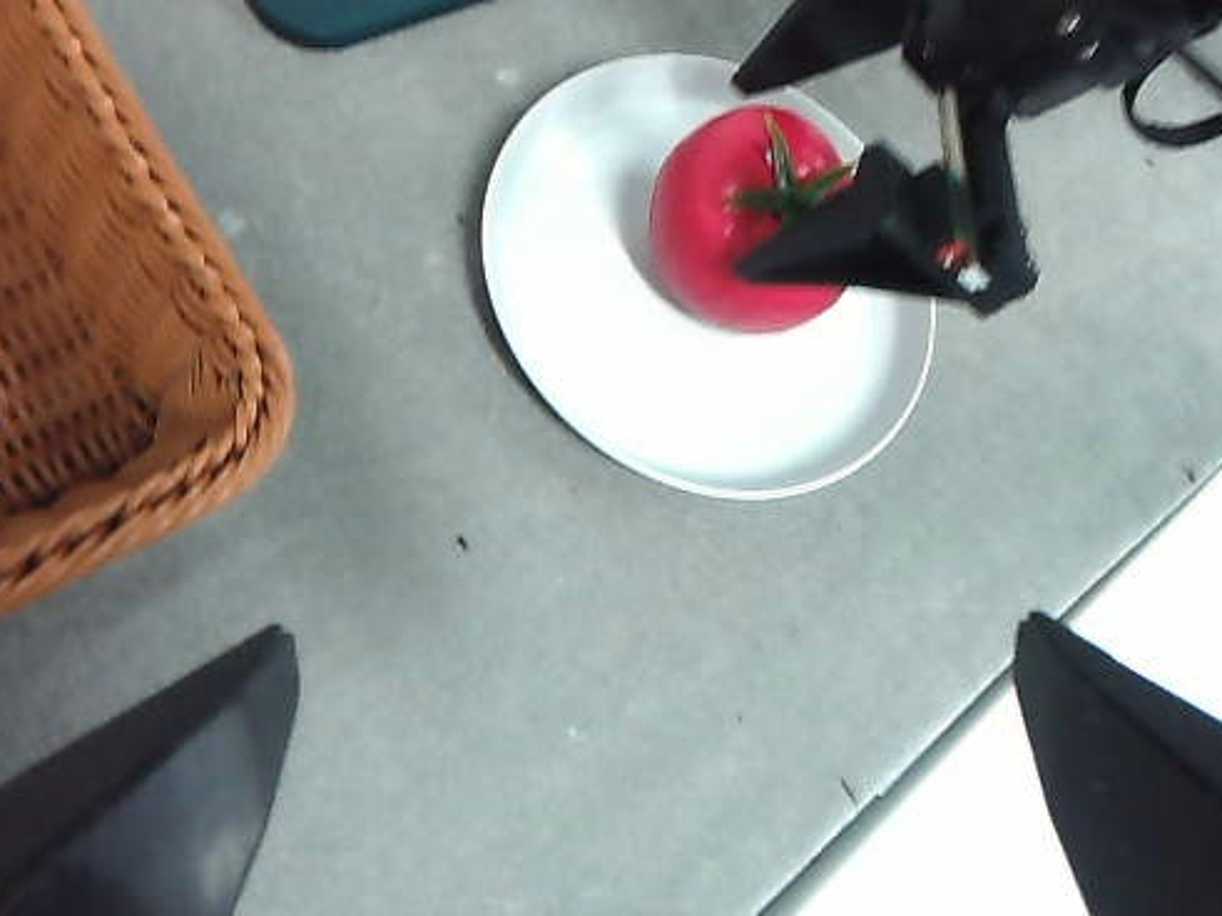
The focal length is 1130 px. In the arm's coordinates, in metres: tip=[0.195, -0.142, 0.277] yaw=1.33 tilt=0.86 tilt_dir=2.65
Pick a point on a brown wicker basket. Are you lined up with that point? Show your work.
Brown wicker basket: at (70, 384)
Spot straight below the gripper: (428, 847)
Error right in the picture ≈ -0.123 m
Error up in the picture ≈ 0.129 m
Picture right, in the arm's axes = (cos(yaw), sin(yaw)) = (cos(1.33), sin(1.33)) = (0.238, 0.971)
Picture up, in the arm's axes = (-sin(yaw), cos(yaw)) = (-0.971, 0.238)
Move = error right × picture right + error up × picture up = -0.123 × (0.238, 0.971) + 0.129 × (-0.971, 0.238) = (-0.155, -0.089) m
New position = tip + move = (0.195, -0.142) + (-0.155, -0.089) = (0.040, -0.231) m
Length of the move = √((-0.155)² + (-0.089)²) = 0.179 m
Lined up (within 0.02 m)? 0.179 ≥ 0.02, so no
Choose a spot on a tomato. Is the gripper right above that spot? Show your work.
Tomato: at (722, 202)
Spot straight below the gripper: (428, 847)
Error right in the picture ≈ 0.079 m
Error up in the picture ≈ 0.210 m
Picture right, in the arm's axes = (cos(yaw), sin(yaw)) = (cos(1.33), sin(1.33)) = (0.238, 0.971)
Picture up, in the arm's axes = (-sin(yaw), cos(yaw)) = (-0.971, 0.238)
Move = error right × picture right + error up × picture up = 0.079 × (0.238, 0.971) + 0.210 × (-0.971, 0.238) = (-0.185, 0.127) m
New position = tip + move = (0.195, -0.142) + (-0.185, 0.127) = (0.010, -0.015) m
Length of the move = √((-0.185)² + 0.127²) = 0.224 m
Lined up (within 0.02 m)? 0.224 ≥ 0.02, so no
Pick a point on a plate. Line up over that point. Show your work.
Plate: at (722, 414)
Spot straight below the gripper: (428, 847)
Error right in the picture ≈ 0.096 m
Error up in the picture ≈ 0.154 m
Picture right, in the arm's axes = (cos(yaw), sin(yaw)) = (cos(1.33), sin(1.33)) = (0.238, 0.971)
Picture up, in the arm's axes = (-sin(yaw), cos(yaw)) = (-0.971, 0.238)
Move = error right × picture right + error up × picture up = 0.096 × (0.238, 0.971) + 0.154 × (-0.971, 0.238) = (-0.127, 0.130) m
New position = tip + move = (0.195, -0.142) + (-0.127, 0.130) = (0.068, -0.012) m
Length of the move = √((-0.127)² + 0.130²) = 0.182 m
Lined up already (within 0.02 m)? 0.182 ≥ 0.02, so no
